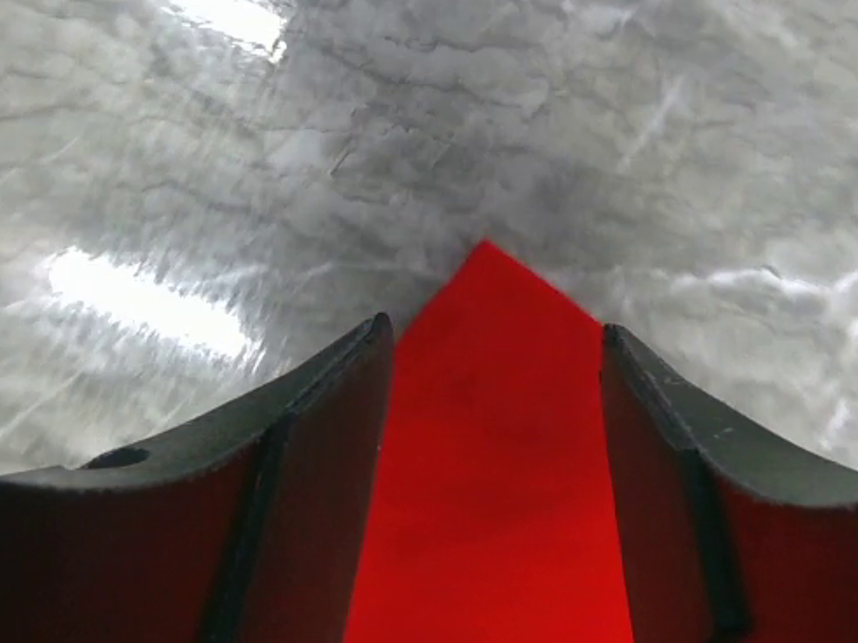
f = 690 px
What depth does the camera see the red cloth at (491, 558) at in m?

0.195 meters

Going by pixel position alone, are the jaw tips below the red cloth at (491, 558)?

no

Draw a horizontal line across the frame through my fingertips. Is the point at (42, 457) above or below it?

below

